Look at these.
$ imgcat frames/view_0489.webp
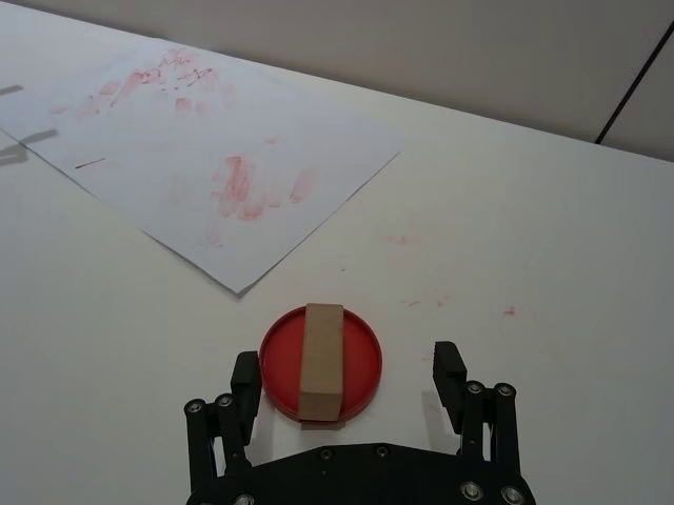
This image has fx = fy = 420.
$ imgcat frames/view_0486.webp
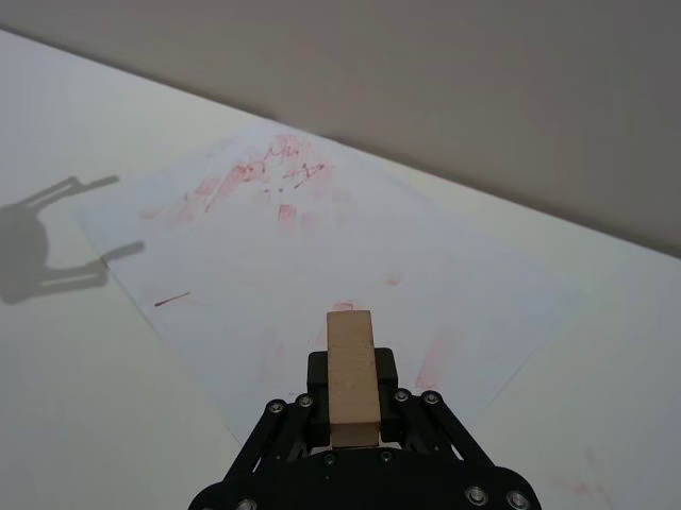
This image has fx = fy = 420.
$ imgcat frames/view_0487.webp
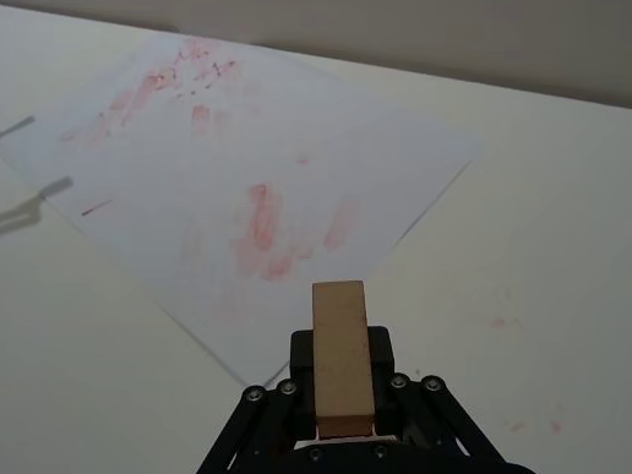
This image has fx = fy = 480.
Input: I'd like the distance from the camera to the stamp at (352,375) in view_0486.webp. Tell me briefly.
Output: It's roughly 15.1 cm from the lens.
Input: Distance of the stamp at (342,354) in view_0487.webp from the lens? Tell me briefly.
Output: I'd say 15.3 cm.
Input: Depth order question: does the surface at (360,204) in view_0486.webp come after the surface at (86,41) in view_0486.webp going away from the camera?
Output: No
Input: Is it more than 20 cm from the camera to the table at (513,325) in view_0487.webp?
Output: Yes
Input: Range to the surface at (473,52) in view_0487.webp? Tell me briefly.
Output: I'd estimate 32.7 cm.
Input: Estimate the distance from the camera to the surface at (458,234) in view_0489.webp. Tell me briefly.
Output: It's 28.8 cm away.
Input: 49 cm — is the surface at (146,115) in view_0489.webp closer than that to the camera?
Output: Yes
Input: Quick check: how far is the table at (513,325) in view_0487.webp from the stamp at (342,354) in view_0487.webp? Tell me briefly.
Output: Estimated: 12.4 cm.
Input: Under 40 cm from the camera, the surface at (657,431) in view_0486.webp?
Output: Yes
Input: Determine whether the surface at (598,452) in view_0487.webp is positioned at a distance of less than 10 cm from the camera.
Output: No
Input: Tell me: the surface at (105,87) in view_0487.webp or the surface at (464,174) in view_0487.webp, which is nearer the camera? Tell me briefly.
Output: The surface at (464,174) in view_0487.webp is nearer.
